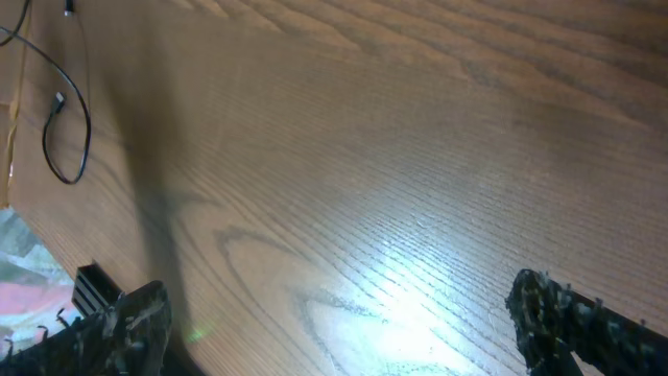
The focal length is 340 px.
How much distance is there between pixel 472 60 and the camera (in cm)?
22.5

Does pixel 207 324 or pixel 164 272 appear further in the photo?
pixel 164 272

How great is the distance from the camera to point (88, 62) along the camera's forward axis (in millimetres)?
494

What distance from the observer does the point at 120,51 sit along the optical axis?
448 millimetres

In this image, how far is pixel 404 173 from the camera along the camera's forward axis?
0.252 metres

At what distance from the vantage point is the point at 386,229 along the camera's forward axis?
26.1cm

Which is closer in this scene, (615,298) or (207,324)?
(615,298)

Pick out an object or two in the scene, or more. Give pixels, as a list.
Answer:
- black cable (88,126)

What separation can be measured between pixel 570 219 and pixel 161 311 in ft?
0.717

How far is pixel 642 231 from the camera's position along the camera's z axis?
18.4cm

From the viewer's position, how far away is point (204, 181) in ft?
1.204

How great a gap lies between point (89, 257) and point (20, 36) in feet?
1.432

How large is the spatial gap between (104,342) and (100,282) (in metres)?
0.502

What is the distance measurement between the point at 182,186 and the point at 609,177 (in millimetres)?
383

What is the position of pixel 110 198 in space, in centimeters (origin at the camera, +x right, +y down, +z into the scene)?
(-31.0, 1.8, 47.1)

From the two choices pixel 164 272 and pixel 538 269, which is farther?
pixel 164 272

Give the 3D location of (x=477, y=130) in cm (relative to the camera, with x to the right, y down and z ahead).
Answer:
(9.8, -3.8, 22.5)

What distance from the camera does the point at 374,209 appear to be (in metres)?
0.266
